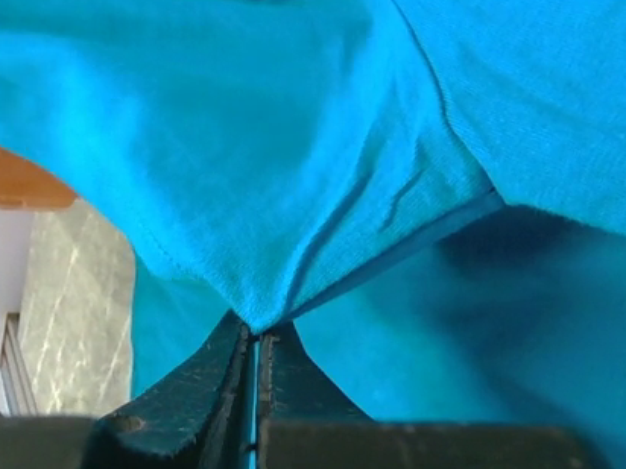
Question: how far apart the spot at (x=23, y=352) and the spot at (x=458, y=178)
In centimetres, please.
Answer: 61.4 centimeters

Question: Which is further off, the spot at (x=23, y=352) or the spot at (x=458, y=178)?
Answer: the spot at (x=23, y=352)

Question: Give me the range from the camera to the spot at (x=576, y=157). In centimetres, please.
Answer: 12.0 centimeters

